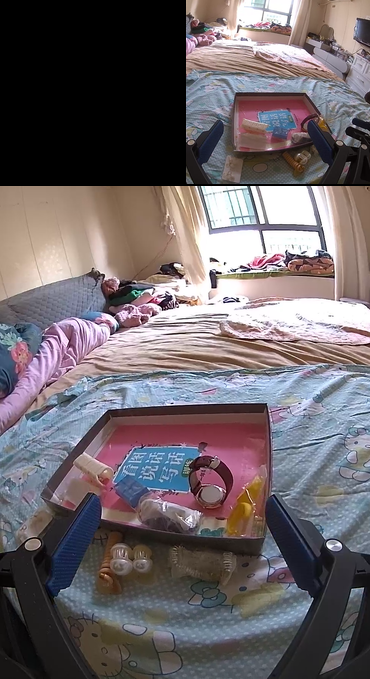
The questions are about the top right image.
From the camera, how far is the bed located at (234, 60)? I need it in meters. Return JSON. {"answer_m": 0.720}
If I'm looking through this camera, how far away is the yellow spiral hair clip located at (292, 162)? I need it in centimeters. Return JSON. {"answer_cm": 21.8}
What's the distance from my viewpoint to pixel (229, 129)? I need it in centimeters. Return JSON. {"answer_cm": 26.4}
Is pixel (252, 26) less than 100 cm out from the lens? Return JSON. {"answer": false}
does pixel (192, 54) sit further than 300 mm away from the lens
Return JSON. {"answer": true}
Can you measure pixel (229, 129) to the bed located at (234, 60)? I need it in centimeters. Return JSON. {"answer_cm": 61.0}
